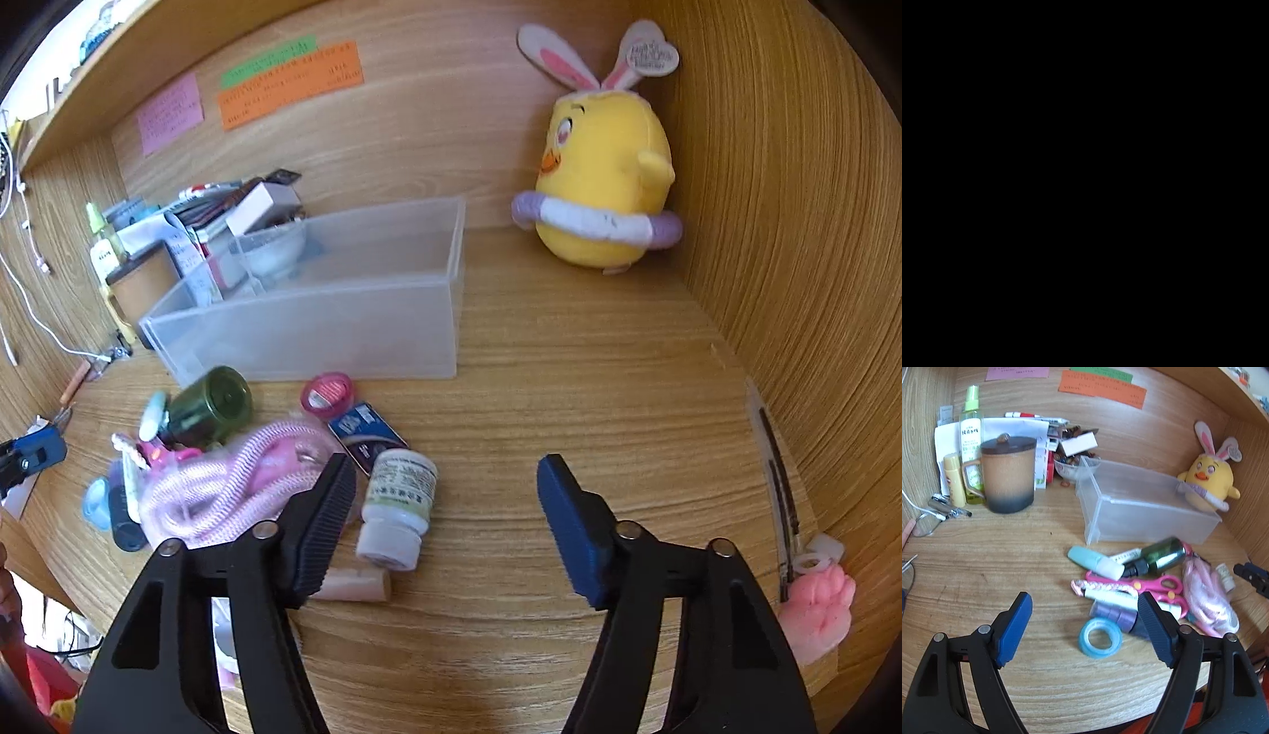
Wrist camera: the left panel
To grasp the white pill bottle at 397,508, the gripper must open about 1.1 in.
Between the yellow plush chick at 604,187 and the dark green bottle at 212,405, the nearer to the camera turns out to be the dark green bottle.
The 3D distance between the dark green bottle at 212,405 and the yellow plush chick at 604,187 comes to 12.2 in.
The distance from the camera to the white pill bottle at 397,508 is 5.2 in.
